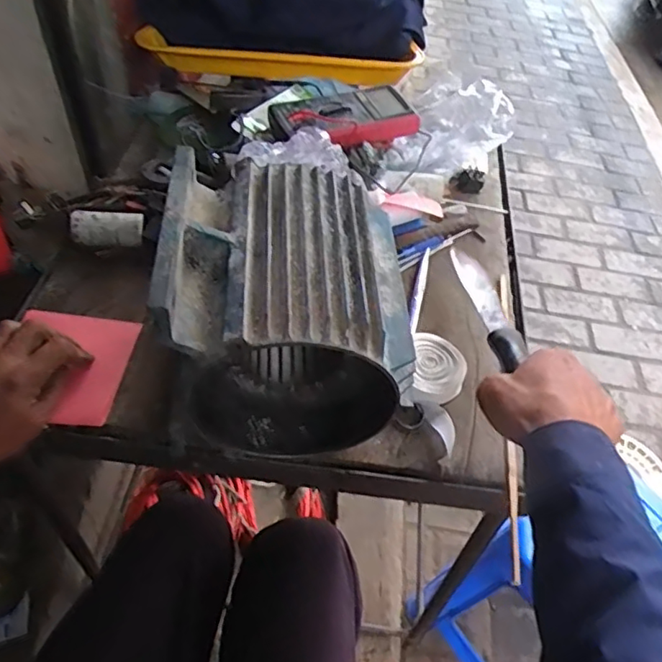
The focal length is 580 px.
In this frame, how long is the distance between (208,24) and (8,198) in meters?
0.472

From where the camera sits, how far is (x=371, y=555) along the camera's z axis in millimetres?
1043

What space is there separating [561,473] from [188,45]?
2.697 ft

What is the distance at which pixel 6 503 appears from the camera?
37.79 inches

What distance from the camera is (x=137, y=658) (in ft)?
1.945

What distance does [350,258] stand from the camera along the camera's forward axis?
1.425ft

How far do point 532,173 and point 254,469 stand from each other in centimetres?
231.4

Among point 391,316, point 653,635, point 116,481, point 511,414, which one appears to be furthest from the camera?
point 116,481

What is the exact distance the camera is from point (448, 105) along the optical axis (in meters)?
0.802

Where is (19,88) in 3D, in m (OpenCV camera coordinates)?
(-0.530, -0.411, 0.977)

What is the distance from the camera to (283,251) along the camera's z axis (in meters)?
0.423

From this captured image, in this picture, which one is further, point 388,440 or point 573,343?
point 573,343

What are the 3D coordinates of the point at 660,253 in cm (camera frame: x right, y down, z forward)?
(123.9, -29.1, 216.6)

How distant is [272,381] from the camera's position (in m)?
0.512

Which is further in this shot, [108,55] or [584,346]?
[584,346]

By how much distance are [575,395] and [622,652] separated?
0.166m

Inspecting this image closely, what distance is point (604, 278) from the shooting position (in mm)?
2044

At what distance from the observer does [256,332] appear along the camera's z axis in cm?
38.3

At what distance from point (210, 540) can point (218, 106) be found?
0.559m

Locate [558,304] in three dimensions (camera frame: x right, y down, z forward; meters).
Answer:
(0.758, -0.087, 1.915)

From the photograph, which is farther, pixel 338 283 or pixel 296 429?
pixel 296 429

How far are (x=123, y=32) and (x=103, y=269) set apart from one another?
0.416 m

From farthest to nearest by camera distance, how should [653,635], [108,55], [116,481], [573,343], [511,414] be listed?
[573,343] > [116,481] > [108,55] > [511,414] > [653,635]
